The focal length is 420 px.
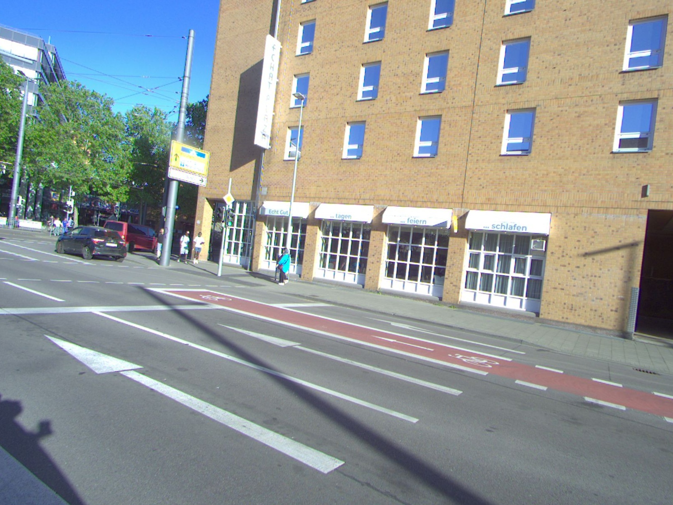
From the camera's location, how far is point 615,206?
14.0 meters

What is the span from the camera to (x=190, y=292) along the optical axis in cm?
1296

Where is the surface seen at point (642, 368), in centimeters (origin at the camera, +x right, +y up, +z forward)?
(738, -268, 950)

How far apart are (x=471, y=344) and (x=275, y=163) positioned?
1653 cm

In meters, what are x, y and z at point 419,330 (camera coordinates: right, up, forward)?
(2.30, -2.05, 11.19)

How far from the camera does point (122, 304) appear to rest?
30.4 feet

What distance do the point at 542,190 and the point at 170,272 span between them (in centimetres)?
1636

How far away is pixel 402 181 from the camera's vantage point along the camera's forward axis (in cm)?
1876

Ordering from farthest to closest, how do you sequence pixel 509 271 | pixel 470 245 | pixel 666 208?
1. pixel 470 245
2. pixel 509 271
3. pixel 666 208

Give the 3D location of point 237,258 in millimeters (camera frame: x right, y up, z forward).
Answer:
(-5837, -354, 24998)

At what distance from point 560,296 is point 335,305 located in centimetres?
825

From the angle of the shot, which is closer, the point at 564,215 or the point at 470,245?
the point at 564,215

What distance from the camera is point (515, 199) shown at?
52.2 feet

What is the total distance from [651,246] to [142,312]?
28.3 metres

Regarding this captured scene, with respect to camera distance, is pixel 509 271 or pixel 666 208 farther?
pixel 509 271

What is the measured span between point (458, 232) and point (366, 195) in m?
4.87

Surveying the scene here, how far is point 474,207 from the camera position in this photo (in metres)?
16.8

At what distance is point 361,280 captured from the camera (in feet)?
65.3

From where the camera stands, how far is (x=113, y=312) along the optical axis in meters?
8.19

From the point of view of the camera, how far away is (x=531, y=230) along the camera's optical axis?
49.6 feet

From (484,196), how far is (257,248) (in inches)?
503

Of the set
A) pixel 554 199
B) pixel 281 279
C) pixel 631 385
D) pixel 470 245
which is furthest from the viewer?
pixel 281 279

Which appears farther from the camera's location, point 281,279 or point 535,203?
point 281,279
